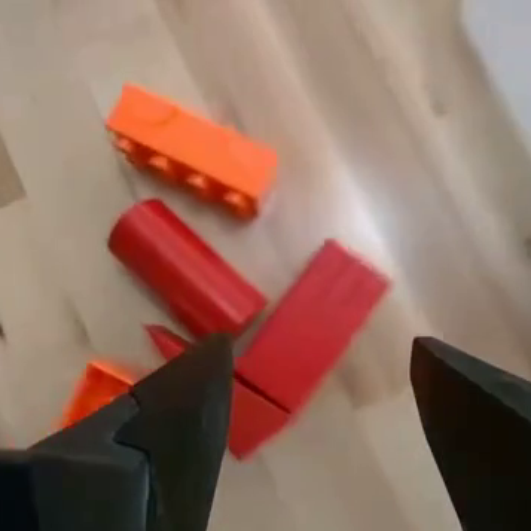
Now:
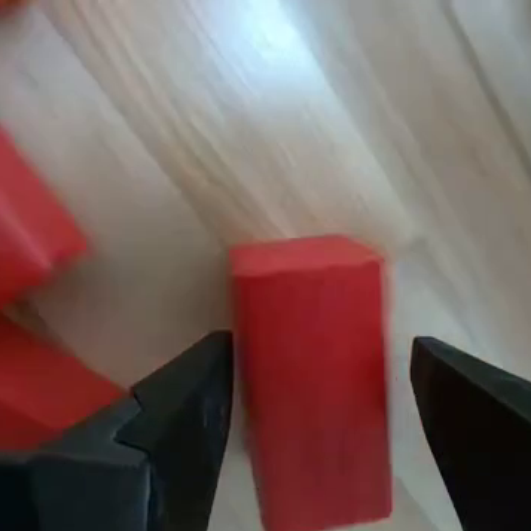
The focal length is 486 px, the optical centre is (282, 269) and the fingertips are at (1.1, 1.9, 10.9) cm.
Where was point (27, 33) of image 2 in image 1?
[252, 232]
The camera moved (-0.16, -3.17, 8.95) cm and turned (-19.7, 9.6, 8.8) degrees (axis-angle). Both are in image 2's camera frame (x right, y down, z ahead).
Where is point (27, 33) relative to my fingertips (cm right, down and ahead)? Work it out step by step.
In image 1: (252, 232)
Lens distortion: small
With the camera's turn undone = (252, 232) rotated by (19.7, -9.6, -8.8) degrees = (141, 61)
Disparity in x = 141 - 27 = 114 px
Pixels from centre = 141 - 282 = -141 px
Depth = (focal length * move right - pixels from centre * move ahead) / disparity = (486 * (-0.16) - (-141) * 8.95) / 114 = (-77.76 - (-1261.95)) / 114 = 1184.19 / 114 = 10.4 cm
Right of the camera = (x - centre x) * depth / focal length = (27 - 282) * 10.4 / 486 = -5.5 cm
Down from the camera = (y - centre y) * depth / focal length = (33 - 269) * 10.4 / 486 = -5.1 cm
From the fingertips = (right, down, depth) - fingertips = (-5.5, -5.1, 10.4) - (1.1, 1.9, 10.9) = (-6.6, -7.0, -0.5) cm
Would the fingertips close on that exact spot? no
